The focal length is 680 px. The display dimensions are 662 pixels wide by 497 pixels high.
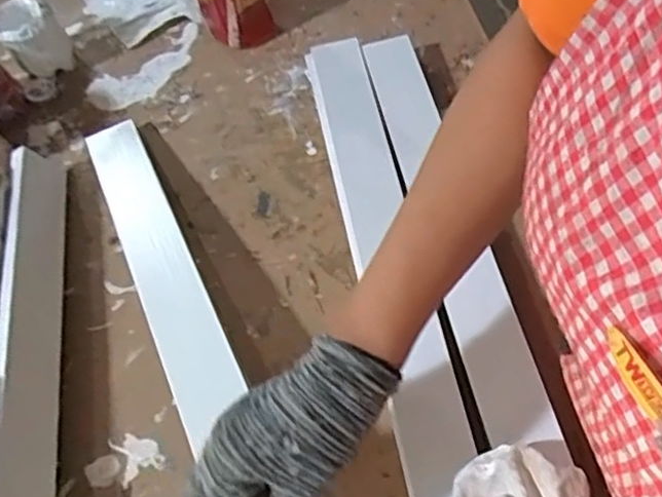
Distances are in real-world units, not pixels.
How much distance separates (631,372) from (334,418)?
0.635ft

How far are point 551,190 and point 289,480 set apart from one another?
0.219 m

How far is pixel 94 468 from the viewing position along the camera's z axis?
0.555m

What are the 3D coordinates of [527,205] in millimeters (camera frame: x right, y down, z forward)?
(83, -18, 280)

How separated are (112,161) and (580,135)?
54.2cm

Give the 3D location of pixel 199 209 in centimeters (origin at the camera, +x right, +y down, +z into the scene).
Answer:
(-12.4, -3.7, 67.1)

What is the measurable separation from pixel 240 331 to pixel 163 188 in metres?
0.176

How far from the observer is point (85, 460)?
0.561 meters

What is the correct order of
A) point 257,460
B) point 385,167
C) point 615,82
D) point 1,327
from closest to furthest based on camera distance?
point 615,82, point 257,460, point 1,327, point 385,167

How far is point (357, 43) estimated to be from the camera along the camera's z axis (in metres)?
0.715

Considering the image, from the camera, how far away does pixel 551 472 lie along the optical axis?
40.5 centimetres

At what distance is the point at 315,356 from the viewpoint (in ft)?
1.303

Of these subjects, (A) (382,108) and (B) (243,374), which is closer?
(B) (243,374)

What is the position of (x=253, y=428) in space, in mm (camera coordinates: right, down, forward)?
(-41, 97, 373)

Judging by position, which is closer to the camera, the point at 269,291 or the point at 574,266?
the point at 574,266

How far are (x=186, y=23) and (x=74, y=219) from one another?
0.891 ft

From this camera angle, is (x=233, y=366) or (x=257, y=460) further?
(x=233, y=366)

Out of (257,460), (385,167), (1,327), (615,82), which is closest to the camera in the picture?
(615,82)

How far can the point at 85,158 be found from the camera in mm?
732

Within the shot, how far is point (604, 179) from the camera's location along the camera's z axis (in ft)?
0.738

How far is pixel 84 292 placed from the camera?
647 millimetres

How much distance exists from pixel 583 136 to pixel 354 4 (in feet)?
1.953

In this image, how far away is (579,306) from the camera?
0.790 feet
